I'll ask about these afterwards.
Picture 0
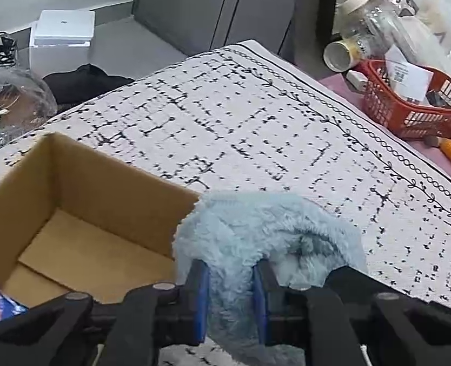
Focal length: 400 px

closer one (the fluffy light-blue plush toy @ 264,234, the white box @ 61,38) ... The fluffy light-blue plush toy.
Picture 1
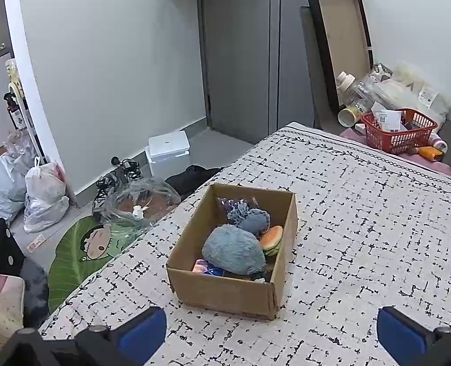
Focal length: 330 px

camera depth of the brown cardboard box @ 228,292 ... 0.420 meters.
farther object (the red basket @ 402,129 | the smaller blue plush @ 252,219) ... The red basket.
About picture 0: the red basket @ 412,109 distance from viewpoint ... 0.543 meters.
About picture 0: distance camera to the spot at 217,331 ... 0.143 meters.
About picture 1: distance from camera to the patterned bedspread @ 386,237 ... 0.545 meters.
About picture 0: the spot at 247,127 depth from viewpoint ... 0.492 meters.
